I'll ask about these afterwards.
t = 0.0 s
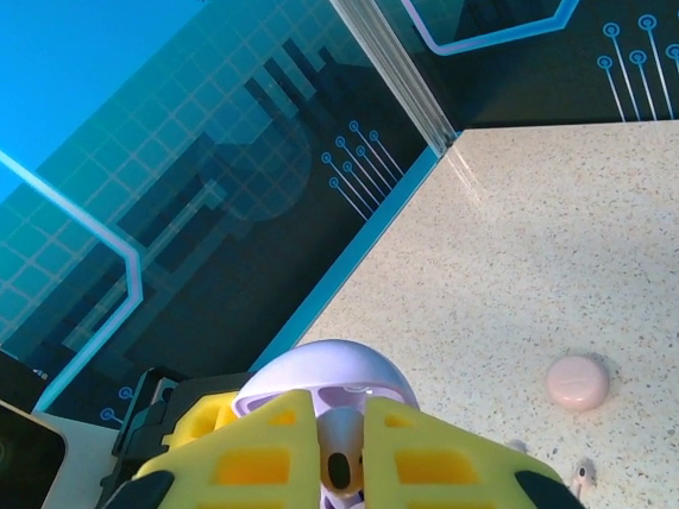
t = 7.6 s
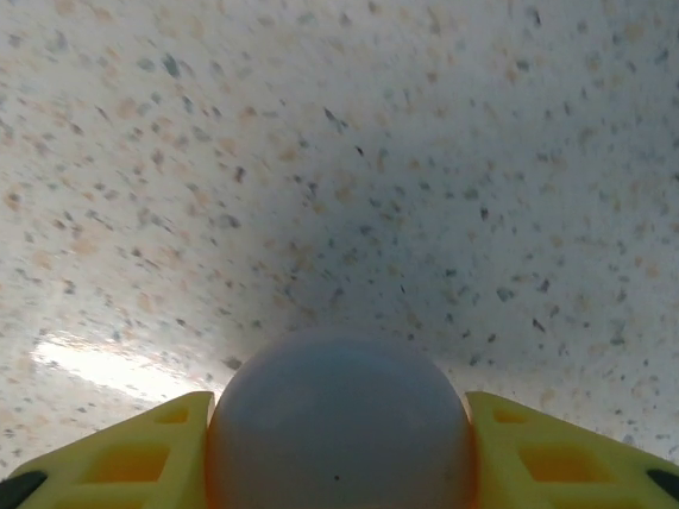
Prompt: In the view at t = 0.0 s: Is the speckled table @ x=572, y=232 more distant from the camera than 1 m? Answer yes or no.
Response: no

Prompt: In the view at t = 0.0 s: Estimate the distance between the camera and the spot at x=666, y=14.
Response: 0.462 m

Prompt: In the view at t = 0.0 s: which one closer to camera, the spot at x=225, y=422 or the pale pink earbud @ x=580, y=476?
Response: the spot at x=225, y=422

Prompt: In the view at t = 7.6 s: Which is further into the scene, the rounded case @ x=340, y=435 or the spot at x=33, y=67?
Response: the spot at x=33, y=67

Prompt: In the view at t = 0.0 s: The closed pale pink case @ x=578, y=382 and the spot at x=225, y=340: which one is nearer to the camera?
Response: the closed pale pink case @ x=578, y=382

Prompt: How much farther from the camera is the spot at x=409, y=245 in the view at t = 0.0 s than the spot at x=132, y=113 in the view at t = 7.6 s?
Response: 0.582 m

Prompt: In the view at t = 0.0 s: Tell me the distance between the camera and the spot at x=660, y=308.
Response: 0.412 m

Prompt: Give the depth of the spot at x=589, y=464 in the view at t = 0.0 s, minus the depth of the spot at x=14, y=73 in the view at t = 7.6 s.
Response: 0.260 m

